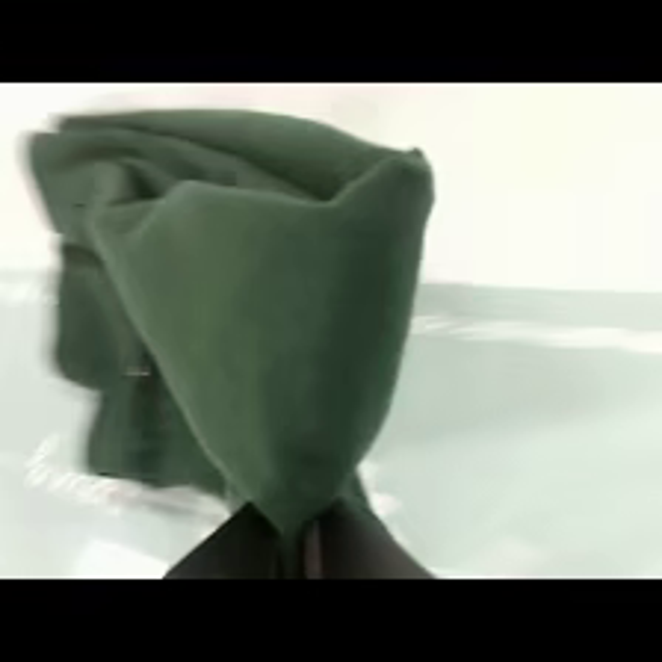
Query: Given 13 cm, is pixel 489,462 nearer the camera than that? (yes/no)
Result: No
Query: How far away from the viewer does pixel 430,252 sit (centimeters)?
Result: Around 30.1 cm.
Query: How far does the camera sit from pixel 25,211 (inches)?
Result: I'd say 17.4 in.
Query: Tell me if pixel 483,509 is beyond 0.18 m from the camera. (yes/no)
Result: Yes
